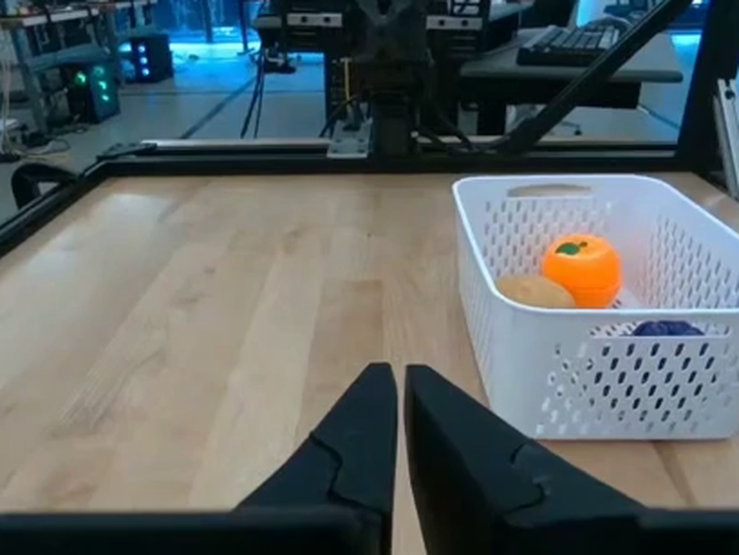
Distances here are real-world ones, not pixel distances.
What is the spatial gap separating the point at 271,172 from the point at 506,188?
1.281ft

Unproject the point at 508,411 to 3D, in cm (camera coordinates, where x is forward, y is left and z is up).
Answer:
(30.7, -7.3, -7.0)

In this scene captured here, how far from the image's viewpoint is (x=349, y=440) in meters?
0.074

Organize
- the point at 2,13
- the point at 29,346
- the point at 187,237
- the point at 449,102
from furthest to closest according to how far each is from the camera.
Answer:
the point at 2,13, the point at 449,102, the point at 187,237, the point at 29,346

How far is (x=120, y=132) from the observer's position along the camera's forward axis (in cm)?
383.7

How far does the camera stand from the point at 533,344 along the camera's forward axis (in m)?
0.280

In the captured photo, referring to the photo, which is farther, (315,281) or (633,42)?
(633,42)

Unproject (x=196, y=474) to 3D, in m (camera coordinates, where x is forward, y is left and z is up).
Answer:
(0.298, 0.090, -0.102)

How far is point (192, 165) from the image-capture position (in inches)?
29.49

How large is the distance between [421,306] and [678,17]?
51.9 centimetres

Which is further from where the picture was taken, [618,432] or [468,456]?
[618,432]

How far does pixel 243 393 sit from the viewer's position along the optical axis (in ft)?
1.170

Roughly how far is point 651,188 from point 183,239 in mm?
409

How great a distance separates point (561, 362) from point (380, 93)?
19.97 inches

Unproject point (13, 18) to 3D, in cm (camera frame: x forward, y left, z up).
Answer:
(356.7, 220.9, 160.3)

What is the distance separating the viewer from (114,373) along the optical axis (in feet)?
1.235

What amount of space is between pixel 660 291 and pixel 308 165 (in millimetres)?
464

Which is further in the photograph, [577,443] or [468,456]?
[577,443]

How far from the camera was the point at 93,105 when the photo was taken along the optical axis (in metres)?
3.997

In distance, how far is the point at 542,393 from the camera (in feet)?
0.970

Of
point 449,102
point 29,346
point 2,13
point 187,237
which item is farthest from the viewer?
point 2,13

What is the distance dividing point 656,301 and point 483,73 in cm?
75.3

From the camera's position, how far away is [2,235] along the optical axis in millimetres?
550
